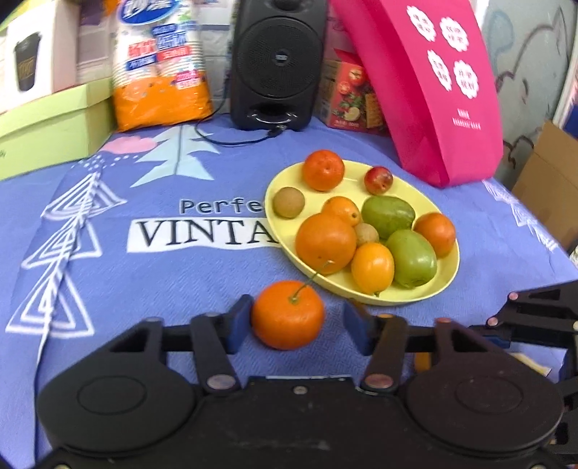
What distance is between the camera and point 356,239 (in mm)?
189

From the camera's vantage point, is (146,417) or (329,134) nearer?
(146,417)

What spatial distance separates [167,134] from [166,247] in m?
0.216

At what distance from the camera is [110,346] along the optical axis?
0.224 feet

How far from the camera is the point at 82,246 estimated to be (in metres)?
0.158

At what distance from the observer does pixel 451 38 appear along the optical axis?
0.334 m

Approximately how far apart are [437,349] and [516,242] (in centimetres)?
32.8

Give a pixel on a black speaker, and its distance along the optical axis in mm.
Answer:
(276, 61), 298 mm

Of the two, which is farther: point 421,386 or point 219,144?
point 219,144

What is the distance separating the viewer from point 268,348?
14.4cm

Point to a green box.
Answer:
(43, 122)

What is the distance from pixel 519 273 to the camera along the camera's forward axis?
23.3 centimetres

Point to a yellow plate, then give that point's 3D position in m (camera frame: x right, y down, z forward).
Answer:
[282,180], at (-0.016, -0.054, 0.248)

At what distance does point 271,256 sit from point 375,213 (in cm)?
9.4

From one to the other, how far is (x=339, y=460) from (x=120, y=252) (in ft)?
0.626

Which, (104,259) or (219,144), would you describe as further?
(219,144)

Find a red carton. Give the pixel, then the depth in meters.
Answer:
(348, 94), 0.372 meters

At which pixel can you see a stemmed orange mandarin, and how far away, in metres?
(288,315), 0.134 metres

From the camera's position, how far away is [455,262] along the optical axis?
0.681ft

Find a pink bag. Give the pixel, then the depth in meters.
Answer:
(429,83), 0.298 meters

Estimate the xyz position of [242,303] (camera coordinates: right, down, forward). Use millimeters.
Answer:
(-29, 33, 132)

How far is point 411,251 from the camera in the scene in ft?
0.607

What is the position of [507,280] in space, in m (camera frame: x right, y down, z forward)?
(0.222, 0.044, 0.221)
